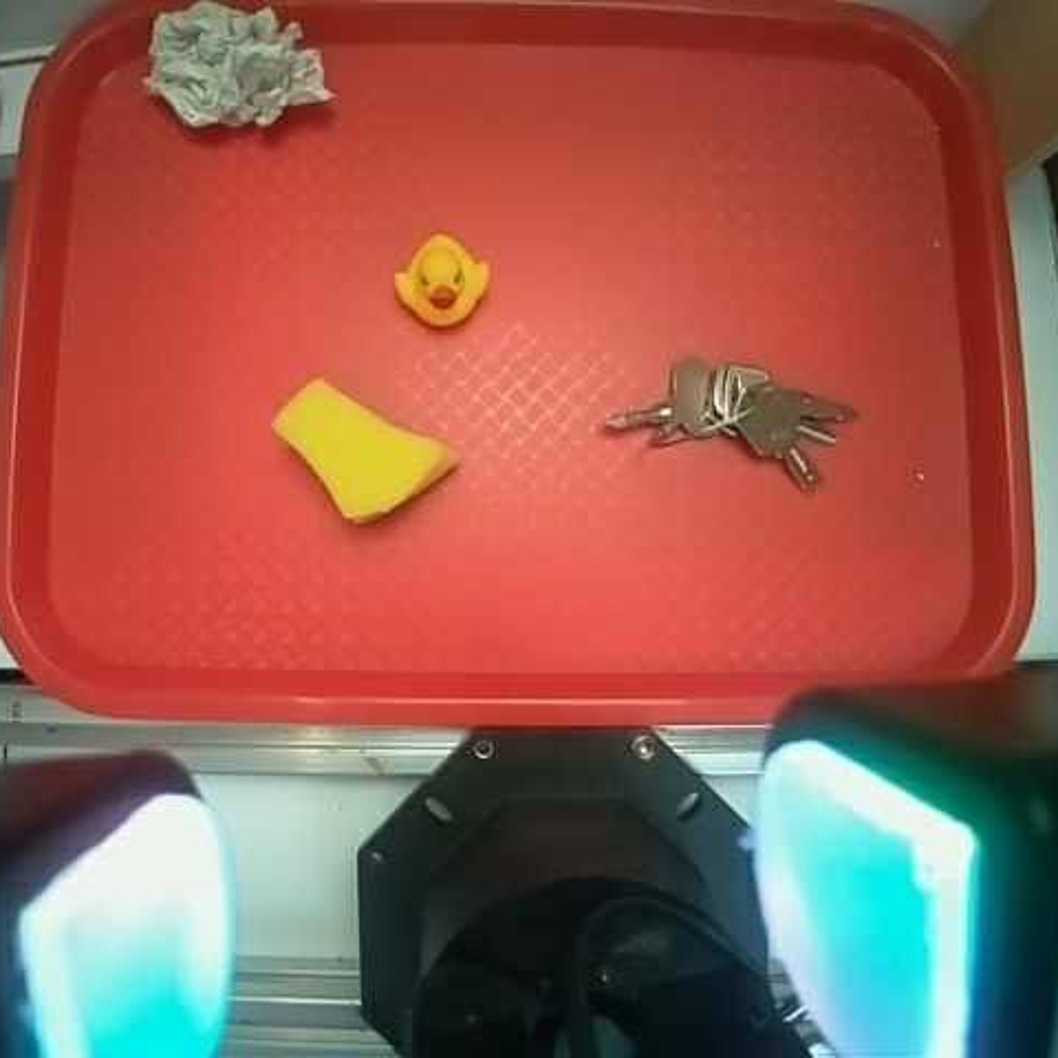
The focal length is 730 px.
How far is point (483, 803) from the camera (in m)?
0.262
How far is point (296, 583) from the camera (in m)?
0.280
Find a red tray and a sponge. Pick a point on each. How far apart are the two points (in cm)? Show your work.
Red tray: pixel (514, 662), depth ≈ 28.1 cm
Sponge: pixel (362, 450), depth ≈ 26.1 cm
Difference in the image plane ≈ 9.6 cm
Depth difference = 28.1 - 26.1 = 2.0 cm
Total distance = √(difference in the image plane² + depth difference²) = √(9.6² + 2.0²) = 9.8 cm
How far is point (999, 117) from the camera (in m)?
0.291
